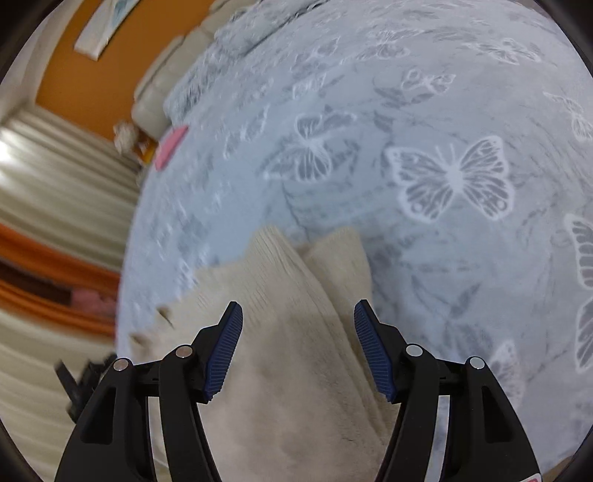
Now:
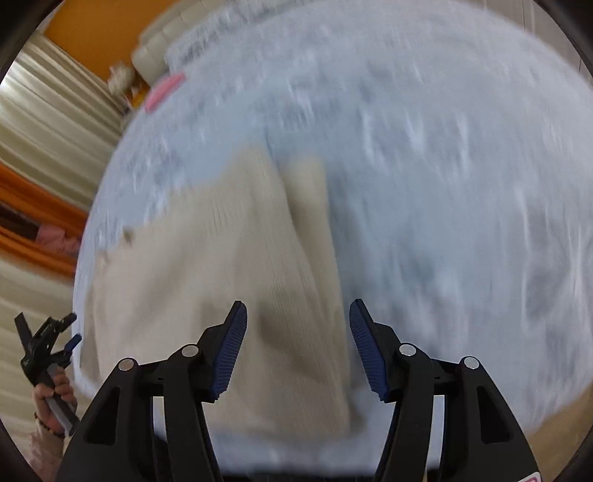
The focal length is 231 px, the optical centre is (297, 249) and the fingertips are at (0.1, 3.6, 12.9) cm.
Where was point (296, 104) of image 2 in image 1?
[307, 147]
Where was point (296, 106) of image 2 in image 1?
[308, 150]
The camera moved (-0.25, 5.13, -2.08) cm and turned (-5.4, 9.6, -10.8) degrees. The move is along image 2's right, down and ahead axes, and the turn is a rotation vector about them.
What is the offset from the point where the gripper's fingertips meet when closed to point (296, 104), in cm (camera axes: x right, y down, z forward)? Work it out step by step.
Match in image 1: (307, 147)
Lens distortion: too large to triangulate
Depth by eye ≈ 26.3 cm
Right of the camera ≈ -0.2 cm
Down from the camera ≈ -19.4 cm
From the fingertips = (right, down, depth) - fingertips = (-0.2, -19.4, 26.3) - (0.1, 3.6, 12.9) = (-0.3, -23.0, 13.4) cm
Between the fingers? no
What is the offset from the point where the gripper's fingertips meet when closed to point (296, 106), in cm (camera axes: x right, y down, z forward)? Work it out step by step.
Match in image 1: (308, 150)
Lens distortion: too large to triangulate
Depth by eye ≈ 26.1 cm
Right of the camera ≈ -0.2 cm
Down from the camera ≈ -18.8 cm
From the fingertips = (right, down, depth) - fingertips = (-0.2, -18.8, 26.1) - (0.1, 3.6, 12.9) = (-0.3, -22.4, 13.2) cm
Between the fingers? no
